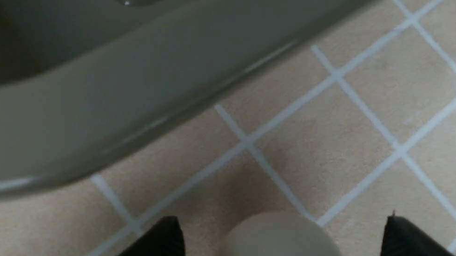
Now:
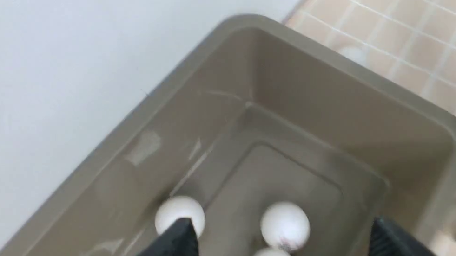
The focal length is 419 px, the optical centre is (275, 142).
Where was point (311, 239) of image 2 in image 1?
out of view
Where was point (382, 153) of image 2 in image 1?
out of view
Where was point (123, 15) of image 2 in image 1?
out of view
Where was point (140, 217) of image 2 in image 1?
out of view
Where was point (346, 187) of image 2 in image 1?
out of view
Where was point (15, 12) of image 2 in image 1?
out of view
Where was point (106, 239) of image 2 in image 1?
out of view
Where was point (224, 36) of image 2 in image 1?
out of view
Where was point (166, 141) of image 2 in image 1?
out of view
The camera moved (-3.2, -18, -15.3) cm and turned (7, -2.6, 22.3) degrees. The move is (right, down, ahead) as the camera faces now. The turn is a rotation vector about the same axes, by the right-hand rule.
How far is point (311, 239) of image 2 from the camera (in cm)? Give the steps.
Match in image 1: out of view, so can't triangulate
Depth by eye ≈ 36.4 cm
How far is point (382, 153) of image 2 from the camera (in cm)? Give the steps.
Match in image 1: out of view, so can't triangulate
Depth by eye ≈ 37.6 cm
